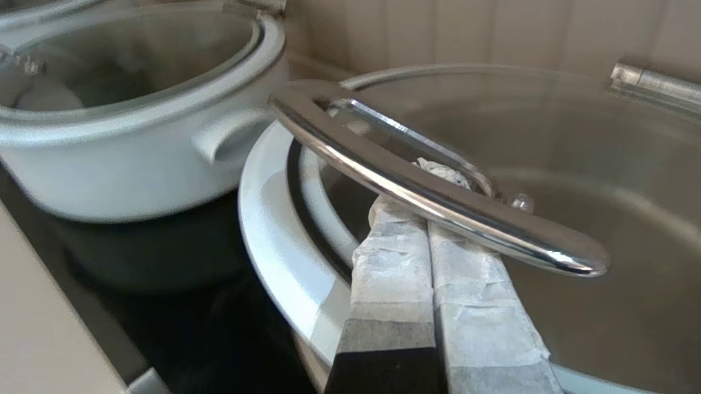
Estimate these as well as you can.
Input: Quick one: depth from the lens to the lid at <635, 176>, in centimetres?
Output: ~29.9cm
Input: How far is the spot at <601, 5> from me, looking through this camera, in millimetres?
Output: ~363mm
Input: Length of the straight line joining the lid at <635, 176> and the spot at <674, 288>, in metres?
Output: ~0.084m
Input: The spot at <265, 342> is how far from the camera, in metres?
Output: ~0.342m
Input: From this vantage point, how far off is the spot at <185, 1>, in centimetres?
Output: ~92.2cm
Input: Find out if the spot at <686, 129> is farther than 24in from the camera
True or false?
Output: false
